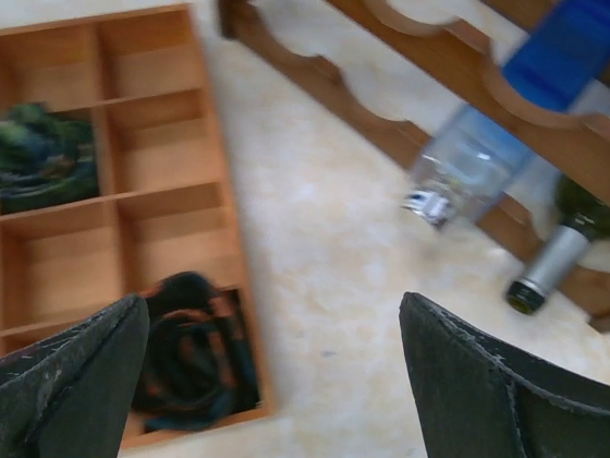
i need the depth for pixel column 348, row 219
The camera is 40.2 cm from pixel column 348, row 219.
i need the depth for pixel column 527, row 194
The camera is 42.1 cm from pixel column 527, row 194.
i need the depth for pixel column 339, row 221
The camera is 40.0 cm from pixel column 339, row 221.
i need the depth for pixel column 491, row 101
The camera is 29.3 cm from pixel column 491, row 101.
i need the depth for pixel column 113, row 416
The camera is 11.5 cm from pixel column 113, row 416.
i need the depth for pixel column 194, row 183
The camera is 35.2 cm from pixel column 194, row 183.
